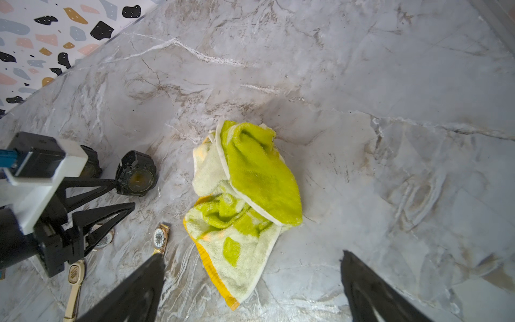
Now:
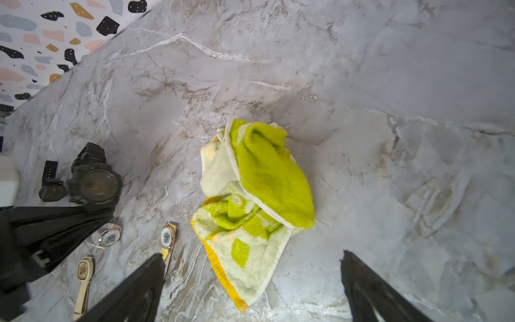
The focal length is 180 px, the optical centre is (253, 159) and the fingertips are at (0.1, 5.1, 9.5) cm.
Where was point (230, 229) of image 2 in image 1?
[221, 228]
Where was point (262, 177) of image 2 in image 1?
[251, 176]
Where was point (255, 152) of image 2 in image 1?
[244, 151]
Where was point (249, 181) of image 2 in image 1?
[238, 180]
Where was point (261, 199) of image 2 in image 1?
[250, 197]
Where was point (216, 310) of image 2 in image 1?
[208, 309]
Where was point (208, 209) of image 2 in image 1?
[200, 208]
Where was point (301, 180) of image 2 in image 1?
[289, 178]
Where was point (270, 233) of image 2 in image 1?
[260, 231]
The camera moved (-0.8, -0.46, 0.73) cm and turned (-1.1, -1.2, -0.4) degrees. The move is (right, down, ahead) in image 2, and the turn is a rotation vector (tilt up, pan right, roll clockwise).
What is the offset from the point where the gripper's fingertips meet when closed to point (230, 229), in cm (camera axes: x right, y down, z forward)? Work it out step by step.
Same point in image 1: (221, 228)
Lens distortion: small
Without the rotation = (221, 228) rotated by (1.1, 1.2, 0.4) degrees = (225, 224)
Parallax in x = 225 - 230 = -5 px, too small to triangulate
Estimated depth ≈ 24.0 cm
Right of the camera ≈ -3.1 cm
Down from the camera ≈ 8.7 cm
From the fingertips = (right, down, depth) - fingertips = (-3.1, 8.7, 24.0) - (0.1, 5.1, 9.5) = (-3.2, 3.6, 14.5) cm
Would closing now pinch that exact spot? no
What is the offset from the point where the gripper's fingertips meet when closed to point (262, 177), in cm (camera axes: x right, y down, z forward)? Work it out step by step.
Same point in image 1: (251, 176)
Lens distortion: small
Without the rotation = (251, 176) rotated by (1.1, 1.2, 0.4) degrees = (255, 173)
Parallax in x = 255 - 262 = -7 px, too small to triangulate
Estimated depth ≈ 20.0 cm
Right of the camera ≈ 1.0 cm
Down from the camera ≈ 1.8 cm
From the fingertips = (right, down, depth) - fingertips = (1.0, 1.8, 20.0) - (0.1, 5.1, 9.5) = (0.9, -3.3, 10.5) cm
Would closing now pinch that exact spot? no
